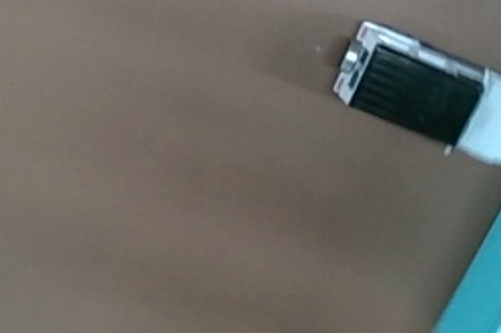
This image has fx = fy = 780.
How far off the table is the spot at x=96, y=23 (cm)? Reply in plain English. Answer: The spot at x=96, y=23 is 0.0cm above the table.
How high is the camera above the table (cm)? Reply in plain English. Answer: The lens's height over the table is 49.6cm.
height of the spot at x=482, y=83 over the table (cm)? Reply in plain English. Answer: Measured up from the table, the spot at x=482, y=83 is at 4.4cm.
